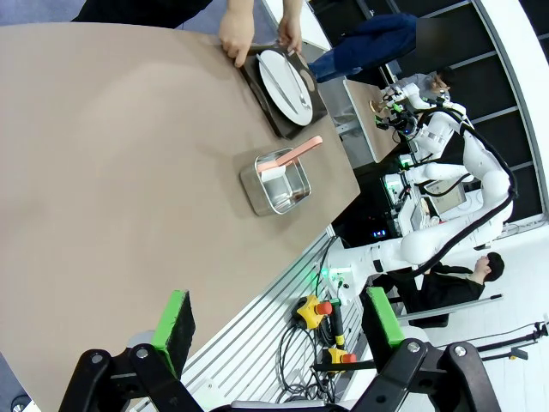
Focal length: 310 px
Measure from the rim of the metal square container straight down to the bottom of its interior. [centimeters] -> 5.3
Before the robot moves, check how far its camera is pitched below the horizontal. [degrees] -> 35
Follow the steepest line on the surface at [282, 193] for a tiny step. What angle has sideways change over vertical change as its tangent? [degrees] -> 87
